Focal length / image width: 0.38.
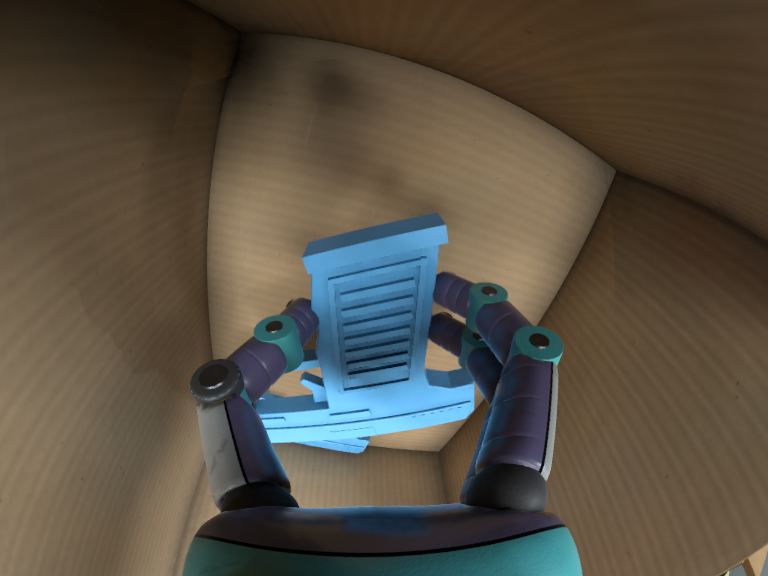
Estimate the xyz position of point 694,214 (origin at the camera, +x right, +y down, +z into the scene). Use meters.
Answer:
(0.176, -0.042, 0.095)

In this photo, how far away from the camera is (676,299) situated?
10.5cm

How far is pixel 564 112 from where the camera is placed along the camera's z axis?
110 millimetres

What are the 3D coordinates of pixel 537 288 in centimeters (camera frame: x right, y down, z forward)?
(12.2, 0.0, 21.2)

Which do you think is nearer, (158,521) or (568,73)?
(568,73)

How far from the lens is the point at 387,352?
0.12m

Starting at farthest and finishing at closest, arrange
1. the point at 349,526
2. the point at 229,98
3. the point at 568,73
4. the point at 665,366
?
the point at 229,98
the point at 665,366
the point at 568,73
the point at 349,526

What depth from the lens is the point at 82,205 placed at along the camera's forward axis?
0.06m

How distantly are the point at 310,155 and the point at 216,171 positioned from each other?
0.212ft

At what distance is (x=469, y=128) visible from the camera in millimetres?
153

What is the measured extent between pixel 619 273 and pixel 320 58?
0.752 feet

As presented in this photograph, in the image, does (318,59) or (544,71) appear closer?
(544,71)

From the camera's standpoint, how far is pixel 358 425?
15.1cm

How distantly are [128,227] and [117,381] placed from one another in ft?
0.25

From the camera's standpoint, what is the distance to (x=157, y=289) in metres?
0.13

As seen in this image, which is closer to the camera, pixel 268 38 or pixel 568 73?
pixel 568 73

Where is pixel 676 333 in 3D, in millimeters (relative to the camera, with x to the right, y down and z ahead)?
(158, 25, 101)

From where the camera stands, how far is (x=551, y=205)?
17.7 centimetres

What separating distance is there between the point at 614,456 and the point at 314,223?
239 millimetres

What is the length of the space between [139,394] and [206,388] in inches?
4.16

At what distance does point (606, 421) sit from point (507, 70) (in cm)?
19.9

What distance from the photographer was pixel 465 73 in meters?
0.12

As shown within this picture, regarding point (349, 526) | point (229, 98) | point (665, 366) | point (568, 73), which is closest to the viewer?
point (349, 526)
